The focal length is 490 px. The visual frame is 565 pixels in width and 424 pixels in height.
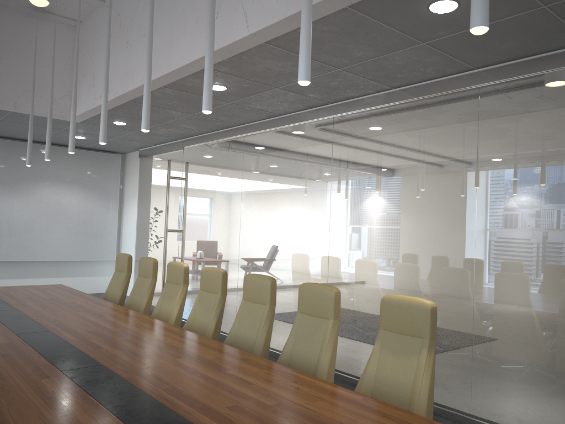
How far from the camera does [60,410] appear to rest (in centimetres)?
242

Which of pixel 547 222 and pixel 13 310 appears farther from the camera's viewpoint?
pixel 13 310

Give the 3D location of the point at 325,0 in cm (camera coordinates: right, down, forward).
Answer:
(31, -152, 351)

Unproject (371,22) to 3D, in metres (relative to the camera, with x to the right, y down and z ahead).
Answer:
(0.70, -1.50, 3.89)

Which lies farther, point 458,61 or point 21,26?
point 21,26

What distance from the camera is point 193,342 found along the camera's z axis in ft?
13.0

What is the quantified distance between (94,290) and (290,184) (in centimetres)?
660

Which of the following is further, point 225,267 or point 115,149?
point 115,149

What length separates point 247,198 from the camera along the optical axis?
776 cm

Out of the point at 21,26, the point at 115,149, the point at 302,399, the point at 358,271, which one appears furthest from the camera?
the point at 115,149

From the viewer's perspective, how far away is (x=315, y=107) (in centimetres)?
660

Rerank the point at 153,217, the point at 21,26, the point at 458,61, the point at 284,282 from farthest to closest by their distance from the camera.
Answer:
the point at 153,217 > the point at 21,26 > the point at 284,282 > the point at 458,61

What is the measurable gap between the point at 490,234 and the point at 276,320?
11.3ft

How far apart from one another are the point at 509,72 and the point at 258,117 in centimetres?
368

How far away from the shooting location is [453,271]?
4.98m

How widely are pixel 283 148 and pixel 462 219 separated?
119 inches

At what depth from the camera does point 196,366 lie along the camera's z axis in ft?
10.7

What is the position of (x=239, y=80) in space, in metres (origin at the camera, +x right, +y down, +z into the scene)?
(-0.49, -1.49, 5.55)

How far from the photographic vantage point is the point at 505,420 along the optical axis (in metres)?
4.50

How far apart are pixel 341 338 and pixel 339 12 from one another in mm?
3902

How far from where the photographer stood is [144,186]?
1071 cm

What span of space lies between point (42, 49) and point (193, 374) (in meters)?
6.60

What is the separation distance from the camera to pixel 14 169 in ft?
33.0
